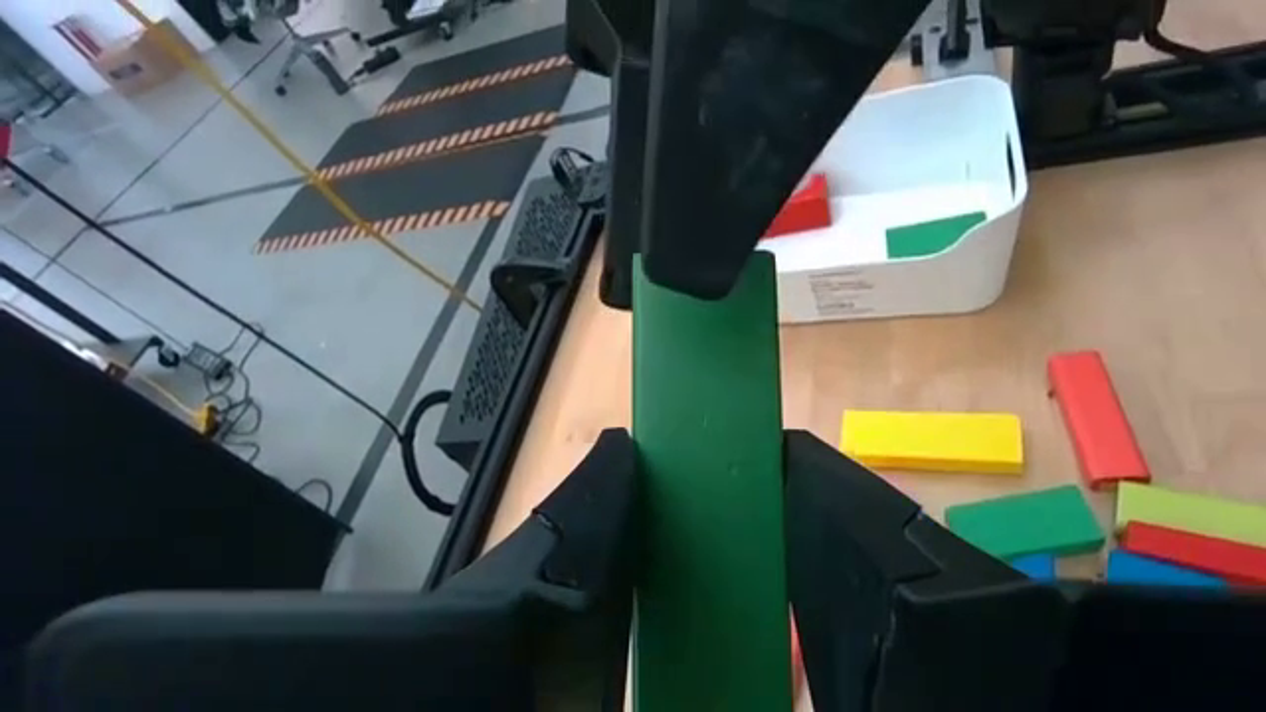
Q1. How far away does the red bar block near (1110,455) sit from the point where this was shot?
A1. 306 millimetres.

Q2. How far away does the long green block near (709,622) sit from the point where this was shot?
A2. 93 millimetres.

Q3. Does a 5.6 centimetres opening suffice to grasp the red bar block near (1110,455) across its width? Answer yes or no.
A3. Yes.

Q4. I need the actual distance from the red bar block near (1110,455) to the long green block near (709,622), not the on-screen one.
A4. 305 millimetres.

